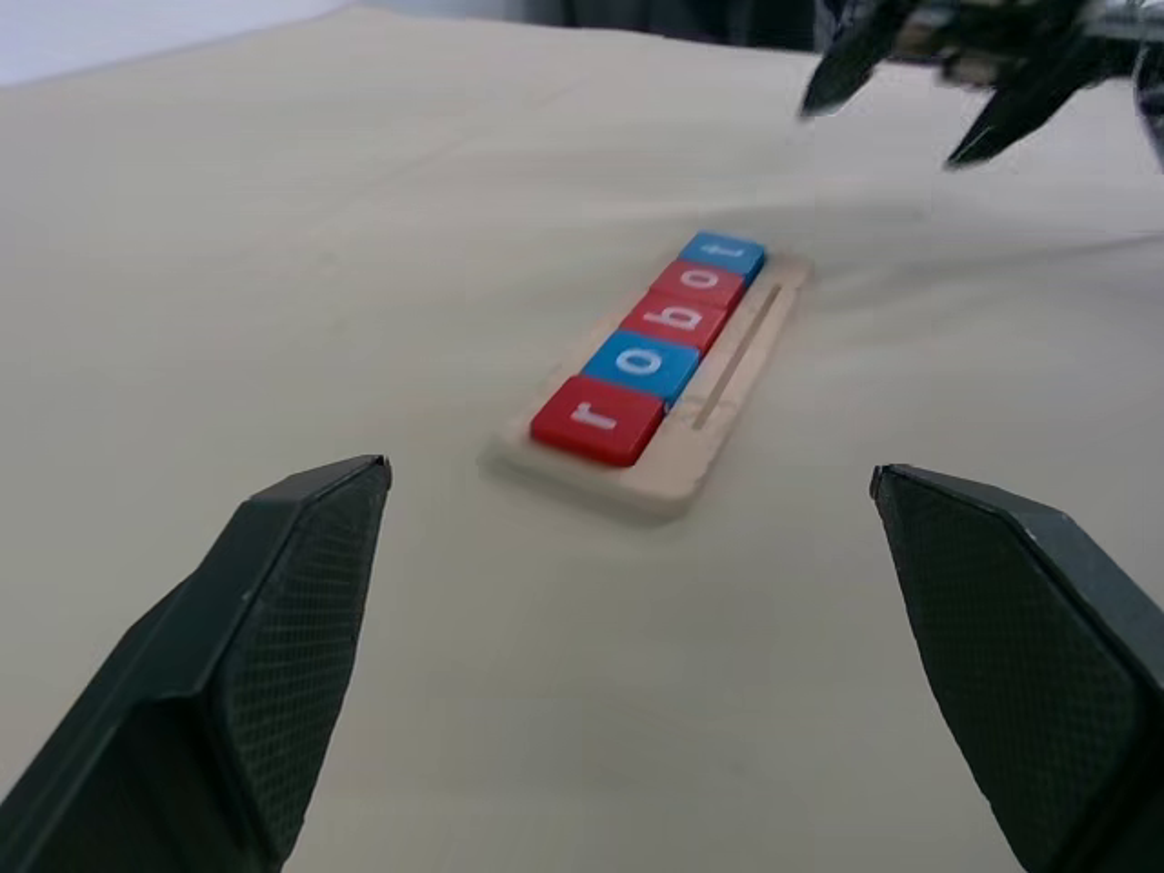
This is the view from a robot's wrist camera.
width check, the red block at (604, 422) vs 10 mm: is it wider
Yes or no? yes
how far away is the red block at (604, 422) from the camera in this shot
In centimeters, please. 19.3 cm, roughly.
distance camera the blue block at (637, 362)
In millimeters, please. That's 218 mm.
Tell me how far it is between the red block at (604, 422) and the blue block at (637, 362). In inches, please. It comes to 1.3 in.
